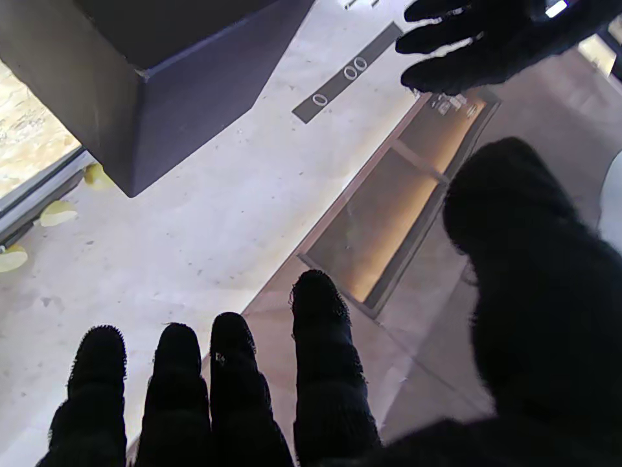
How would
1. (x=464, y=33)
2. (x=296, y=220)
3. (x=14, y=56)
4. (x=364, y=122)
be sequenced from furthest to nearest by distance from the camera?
(x=364, y=122) > (x=296, y=220) > (x=464, y=33) > (x=14, y=56)

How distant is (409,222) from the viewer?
2.054ft

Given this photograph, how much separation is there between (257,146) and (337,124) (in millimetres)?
168

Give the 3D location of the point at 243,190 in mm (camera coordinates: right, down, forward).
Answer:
(-106, -66, 535)

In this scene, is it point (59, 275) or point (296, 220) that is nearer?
point (59, 275)

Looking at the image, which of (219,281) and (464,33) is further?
(219,281)

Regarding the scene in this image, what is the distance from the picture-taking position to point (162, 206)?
0.48 metres

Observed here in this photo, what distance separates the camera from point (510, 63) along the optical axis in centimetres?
25.3

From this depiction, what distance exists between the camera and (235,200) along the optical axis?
0.53 meters

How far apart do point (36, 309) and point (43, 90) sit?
29.3cm

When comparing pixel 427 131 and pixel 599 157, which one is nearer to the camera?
pixel 427 131

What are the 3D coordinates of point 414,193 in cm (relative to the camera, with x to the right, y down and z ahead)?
(18.0, -7.1, 65.6)

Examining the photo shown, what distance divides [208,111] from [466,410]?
53.2 cm

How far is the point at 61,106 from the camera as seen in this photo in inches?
8.76

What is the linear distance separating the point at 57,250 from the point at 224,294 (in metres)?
0.22

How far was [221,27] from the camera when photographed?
165 mm

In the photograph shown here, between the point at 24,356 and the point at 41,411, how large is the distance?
0.07m

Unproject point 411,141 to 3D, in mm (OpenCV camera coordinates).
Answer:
(188, -177, 707)

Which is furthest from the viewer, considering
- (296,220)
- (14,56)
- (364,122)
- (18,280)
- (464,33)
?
(364,122)

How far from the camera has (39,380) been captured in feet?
1.22

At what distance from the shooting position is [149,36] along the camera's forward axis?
0.14 m

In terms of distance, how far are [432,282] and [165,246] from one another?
41.6 centimetres

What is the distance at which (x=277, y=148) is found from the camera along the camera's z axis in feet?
1.93
